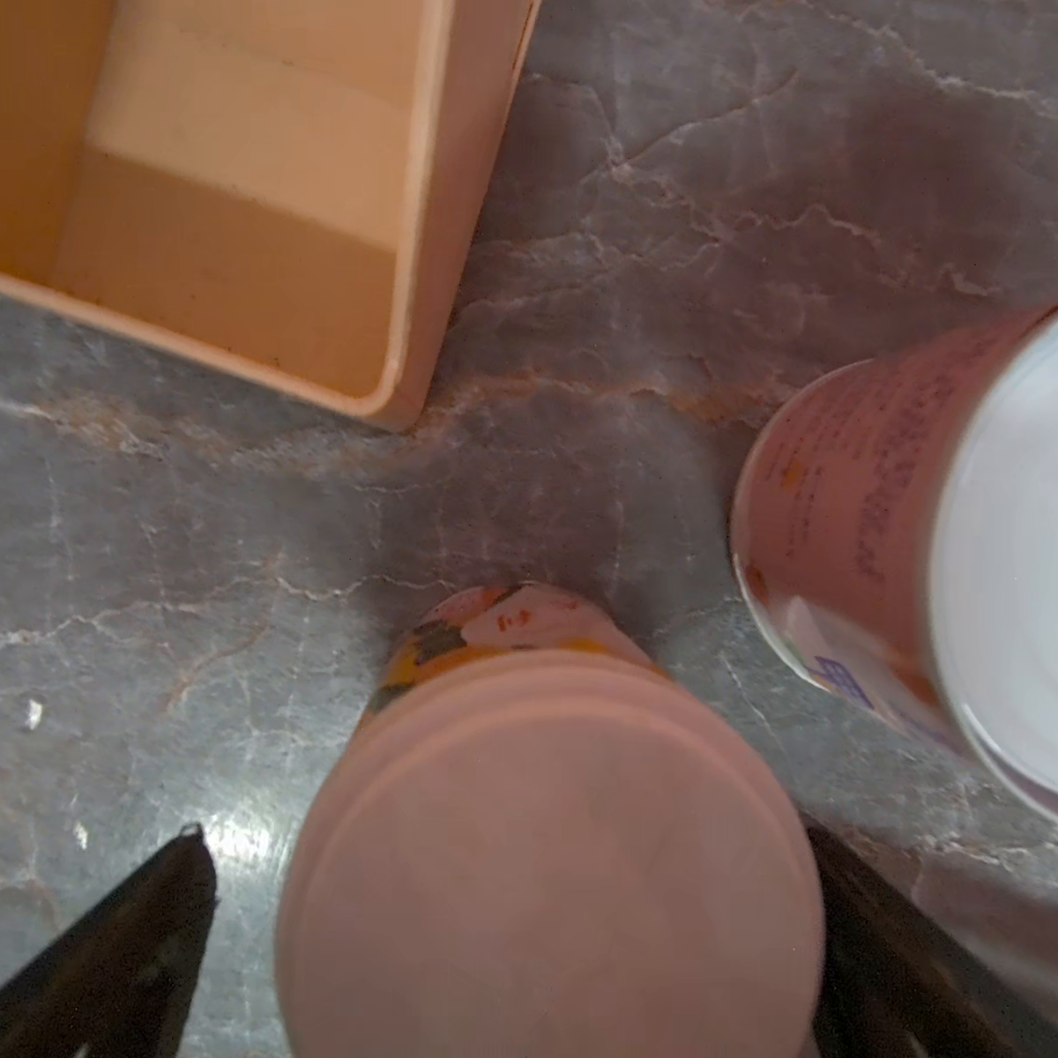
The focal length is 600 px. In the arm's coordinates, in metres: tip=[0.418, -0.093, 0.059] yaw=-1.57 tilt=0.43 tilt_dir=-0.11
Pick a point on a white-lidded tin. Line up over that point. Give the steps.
White-lidded tin: pixel (1042, 516)
Going straight down, the gripper lands at: (497, 860)
Offset right in the image ~ 0.074 m
Offset up in the image ~ 0.052 m
Image right, in the arm's axes = (cos(yaw), sin(yaw)) = (cos(-1.57), sin(-1.57)) = (0.001, -1.000)
Image up, in the arm's axes = (-sin(yaw), cos(yaw)) = (1.000, 0.001)
Move = offset right * image right + offset up * image up = 0.074 * (0.001, -1.000) + 0.052 * (1.000, 0.001) = (0.052, -0.074) m
Target = tip + move = (0.418, -0.093) + (0.052, -0.074) = (0.470, -0.167) m
Length of the move = sqrt(0.052**2 + (-0.074)**2) = 0.090 m
Already lined up (within 0.02 m)? 0.090 >= 0.02, so no
